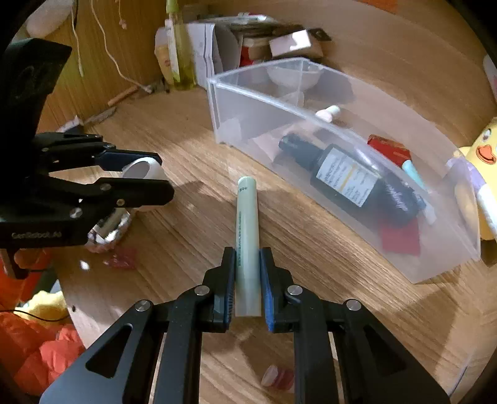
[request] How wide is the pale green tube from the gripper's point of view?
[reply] Approx. 1.5 centimetres
